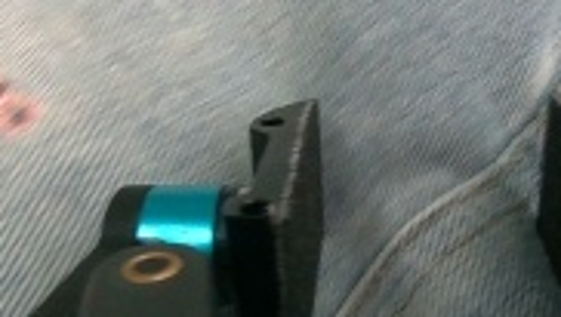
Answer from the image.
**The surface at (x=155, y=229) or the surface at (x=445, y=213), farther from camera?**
the surface at (x=445, y=213)

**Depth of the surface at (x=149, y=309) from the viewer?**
about 6.8 centimeters

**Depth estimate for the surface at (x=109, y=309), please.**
about 6.8 centimeters

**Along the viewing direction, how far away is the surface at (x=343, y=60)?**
about 13.1 centimeters

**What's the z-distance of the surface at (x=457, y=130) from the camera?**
about 11.6 centimeters

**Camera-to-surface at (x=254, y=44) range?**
about 13.9 centimeters

